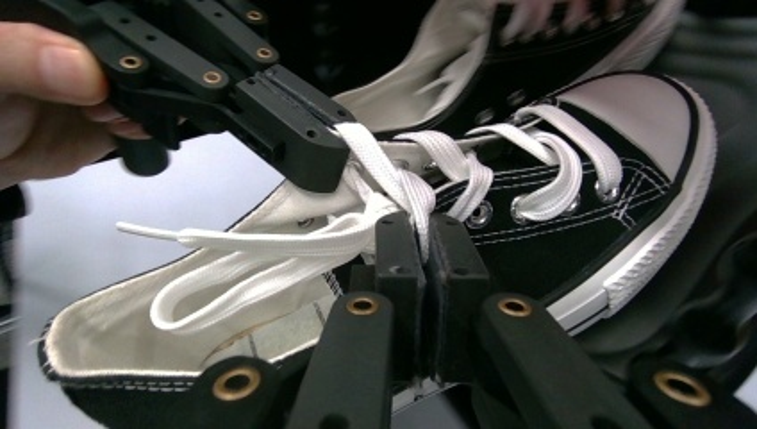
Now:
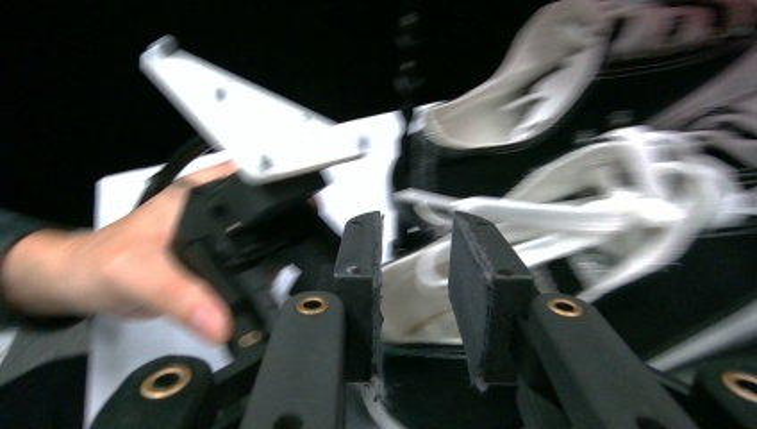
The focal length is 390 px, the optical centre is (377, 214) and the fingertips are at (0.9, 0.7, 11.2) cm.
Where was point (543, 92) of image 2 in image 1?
[448, 76]
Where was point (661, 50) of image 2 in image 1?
[549, 34]
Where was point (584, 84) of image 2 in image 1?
[475, 68]
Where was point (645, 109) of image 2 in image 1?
[542, 87]
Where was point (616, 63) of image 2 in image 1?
[513, 46]
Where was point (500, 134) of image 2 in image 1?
[417, 118]
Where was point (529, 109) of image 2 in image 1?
[440, 93]
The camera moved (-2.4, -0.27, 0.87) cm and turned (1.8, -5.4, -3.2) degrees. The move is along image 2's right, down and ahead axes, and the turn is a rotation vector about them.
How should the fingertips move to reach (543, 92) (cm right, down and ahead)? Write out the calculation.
In image 1: (448, 76)
Lens distortion: small
Without the rotation = (448, 76) rotated by (-1.8, 5.4, 3.2) degrees = (493, 92)
Disparity in x = 493 - 543 = -50 px
Pixels from centre = 493 - 377 = 116 px
Depth = (focal length · move right - pixels from centre · move ahead) / disparity = (390 · (-2.4) - 116 · 0.87) / (-50) = (-936 - 100.92) / (-50) = -1036.92 / (-50) = 20.7 cm
Right of the camera = (x - centre x) · depth / focal length = (543 - 377) · 20.7 / 390 = 8.8 cm
Down from the camera = (y - centre y) · depth / focal length = (92 - 214) · 20.7 / 390 = -6.5 cm
From the fingertips = (right, down, depth) - fingertips = (8.8, -6.5, 20.7) - (0.9, 0.7, 11.2) = (7.9, -7.2, 9.5) cm
Is that point where the fingertips would close? no
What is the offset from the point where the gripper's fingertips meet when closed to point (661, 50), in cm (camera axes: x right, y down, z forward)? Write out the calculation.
In image 1: (549, 34)
Lens distortion: small
Without the rotation = (549, 34) rotated by (-1.8, 5.4, 3.2) degrees = (602, 52)
Disparity in x = 602 - 661 = -59 px
Pixels from centre = 602 - 377 = 225 px
Depth = (focal length · move right - pixels from centre · move ahead) / disparity = (390 · (-2.4) - 225 · 0.87) / (-59) = (-936 - 195.75) / (-59) = -1131.75 / (-59) = 19.2 cm
Right of the camera = (x - centre x) · depth / focal length = (661 - 377) · 19.2 / 390 = 14.0 cm
Down from the camera = (y - centre y) · depth / focal length = (50 - 214) · 19.2 / 390 = -8.1 cm
From the fingertips = (right, down, depth) - fingertips = (14.0, -8.1, 19.2) - (0.9, 0.7, 11.2) = (13.1, -8.8, 8.0) cm
Is that point where the fingertips would close? no
